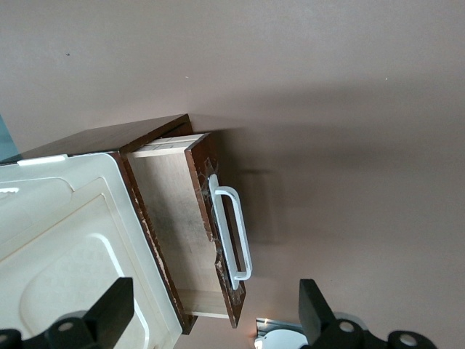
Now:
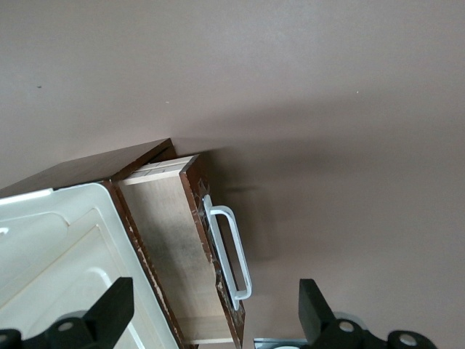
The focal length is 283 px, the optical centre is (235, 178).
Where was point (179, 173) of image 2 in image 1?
[184, 150]
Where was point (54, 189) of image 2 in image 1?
[69, 155]
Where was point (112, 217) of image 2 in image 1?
[118, 187]
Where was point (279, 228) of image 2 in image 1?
[289, 215]
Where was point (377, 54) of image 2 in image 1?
[414, 36]
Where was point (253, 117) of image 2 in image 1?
[271, 98]
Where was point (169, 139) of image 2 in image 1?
[186, 115]
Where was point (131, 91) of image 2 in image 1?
[153, 63]
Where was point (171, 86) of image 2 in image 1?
[191, 60]
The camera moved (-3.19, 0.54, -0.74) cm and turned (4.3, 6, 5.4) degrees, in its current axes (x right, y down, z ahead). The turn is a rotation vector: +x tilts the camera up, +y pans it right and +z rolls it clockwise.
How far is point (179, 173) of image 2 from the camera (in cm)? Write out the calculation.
Same point in image 1: (184, 150)
Lens distortion: small
Without the rotation = (184, 150) rotated by (-4.3, -6, -5.4) degrees = (152, 177)
Disparity in x = 152 - 179 = -27 px
Pixels from centre = 152 - 235 = -83 px
Depth = (focal length * move right - pixels from centre * move ahead) / disparity = (283 * (-3.19) - (-83) * (-0.74)) / (-27) = (-902.77 - 61.42) / (-27) = -964.19 / (-27) = 35.7 cm
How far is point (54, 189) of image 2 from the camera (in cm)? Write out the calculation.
Same point in image 1: (69, 155)
Lens distortion: small
Without the rotation = (69, 155) rotated by (-4.3, -6, -5.4) degrees = (26, 194)
Disparity in x = 26 - 54 = -28 px
Pixels from centre = 26 - 235 = -209 px
Depth = (focal length * move right - pixels from centre * move ahead) / disparity = (283 * (-3.19) - (-209) * (-0.74)) / (-28) = (-902.77 - 154.66) / (-28) = -1057.43 / (-28) = 37.8 cm
